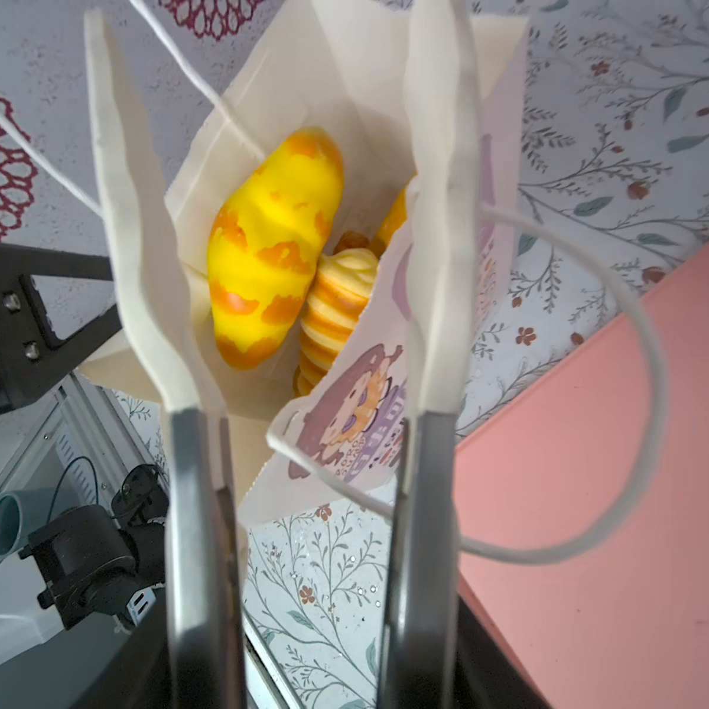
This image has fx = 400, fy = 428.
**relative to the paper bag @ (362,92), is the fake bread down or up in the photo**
down

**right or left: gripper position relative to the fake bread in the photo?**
right

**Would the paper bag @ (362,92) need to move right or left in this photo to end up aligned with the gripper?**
left

